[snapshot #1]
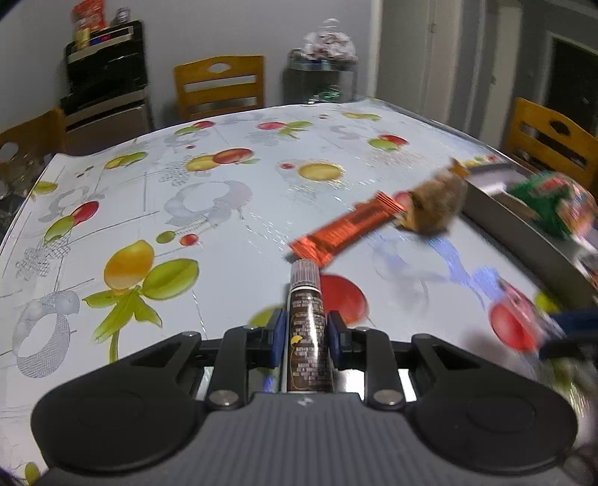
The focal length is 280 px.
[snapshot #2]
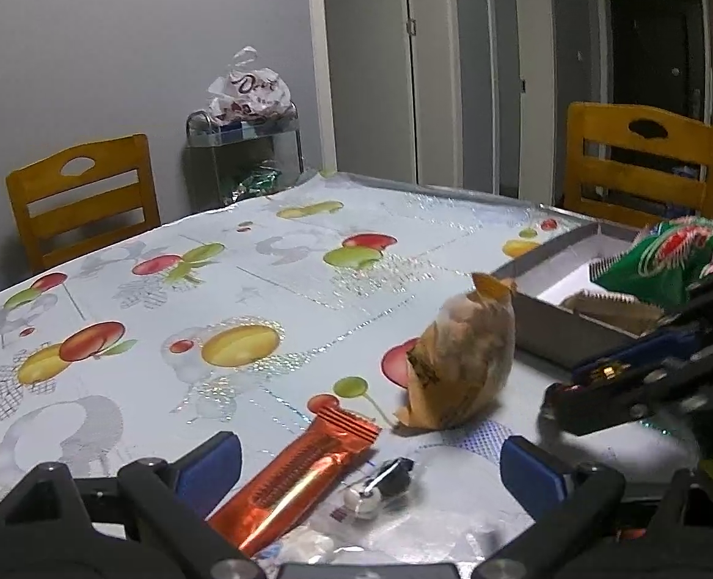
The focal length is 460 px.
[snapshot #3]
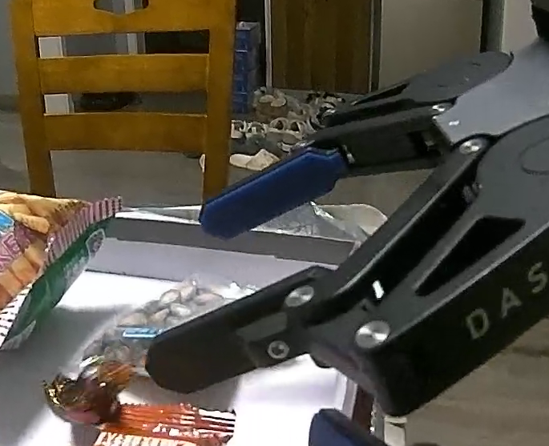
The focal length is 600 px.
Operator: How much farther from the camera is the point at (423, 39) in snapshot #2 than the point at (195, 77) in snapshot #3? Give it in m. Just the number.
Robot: 1.166
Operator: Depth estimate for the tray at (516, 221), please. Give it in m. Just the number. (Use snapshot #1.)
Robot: 0.213
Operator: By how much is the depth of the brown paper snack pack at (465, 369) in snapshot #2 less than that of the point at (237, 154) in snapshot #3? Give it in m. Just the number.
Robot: 2.454
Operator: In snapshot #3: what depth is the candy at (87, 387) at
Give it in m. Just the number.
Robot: 0.209
